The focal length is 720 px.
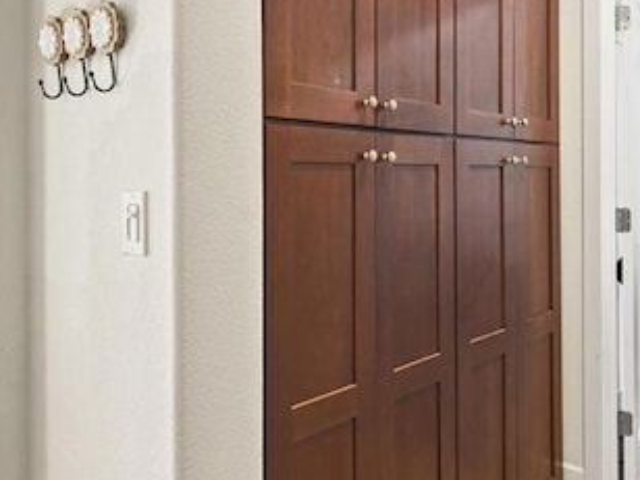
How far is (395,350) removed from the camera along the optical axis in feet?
6.04

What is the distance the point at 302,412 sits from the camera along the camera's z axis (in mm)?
1553

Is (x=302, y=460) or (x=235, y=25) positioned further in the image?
(x=302, y=460)

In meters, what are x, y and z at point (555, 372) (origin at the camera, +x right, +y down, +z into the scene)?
(0.84, 0.47, 2.68)

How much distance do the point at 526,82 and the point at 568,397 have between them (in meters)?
1.16

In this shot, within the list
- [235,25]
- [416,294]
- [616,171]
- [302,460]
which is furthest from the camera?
[616,171]

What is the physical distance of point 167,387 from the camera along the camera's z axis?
4.15 feet

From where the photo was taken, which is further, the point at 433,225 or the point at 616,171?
the point at 616,171

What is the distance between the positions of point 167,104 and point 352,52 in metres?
0.56

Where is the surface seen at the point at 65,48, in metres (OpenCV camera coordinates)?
(-0.52, -0.39, 1.41)

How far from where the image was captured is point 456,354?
209 centimetres

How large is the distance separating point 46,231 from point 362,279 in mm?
720

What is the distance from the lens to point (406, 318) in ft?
6.16

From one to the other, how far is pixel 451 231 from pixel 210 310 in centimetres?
95

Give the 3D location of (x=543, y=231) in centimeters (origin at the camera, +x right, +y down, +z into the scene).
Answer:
(78, -4, 257)

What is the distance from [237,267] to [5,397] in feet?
2.24

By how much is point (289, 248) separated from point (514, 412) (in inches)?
49.8

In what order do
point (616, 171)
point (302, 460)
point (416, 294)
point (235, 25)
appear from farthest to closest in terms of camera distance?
1. point (616, 171)
2. point (416, 294)
3. point (302, 460)
4. point (235, 25)

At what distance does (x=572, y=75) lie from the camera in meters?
2.59

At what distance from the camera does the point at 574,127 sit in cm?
260

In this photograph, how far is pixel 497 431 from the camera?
232 cm

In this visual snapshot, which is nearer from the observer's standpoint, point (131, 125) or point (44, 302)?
point (131, 125)

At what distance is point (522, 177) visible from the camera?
2.42 meters
